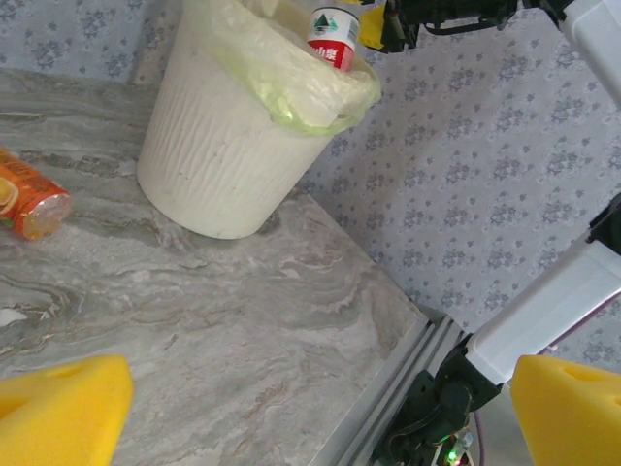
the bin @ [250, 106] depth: 42.0 centimeters
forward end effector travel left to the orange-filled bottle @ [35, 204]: 27.7 centimeters
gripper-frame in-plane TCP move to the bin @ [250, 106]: Left 7.7 centimeters; up 1.7 centimeters
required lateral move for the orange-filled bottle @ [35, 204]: Left
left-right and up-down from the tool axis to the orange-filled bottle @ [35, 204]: Left 28.2 centimeters; down 6.3 centimeters
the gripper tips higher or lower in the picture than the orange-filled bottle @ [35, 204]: Lower
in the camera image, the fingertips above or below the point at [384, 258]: Below
